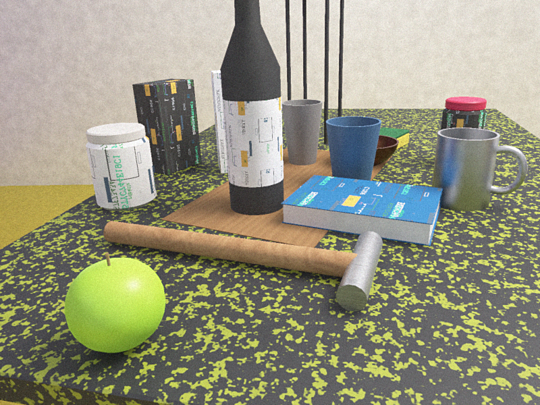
In this image, the depth of the box at x=169, y=123 is roughly 29.5 in.
The distance of the box at x=169, y=123 from the mug at x=471, y=167 is about 19.0 in.
Going straight from the cup at x=353, y=146 to the jar at x=121, y=166 covers 12.9 in.
Relative to the camera, the mug at x=471, y=167 sits at a depth of 21.5 in.
The distance of point x=173, y=165 from point x=287, y=302 is about 17.8 in.
Of point x=530, y=397 and the cup at x=353, y=146, the camera is farther from the cup at x=353, y=146.
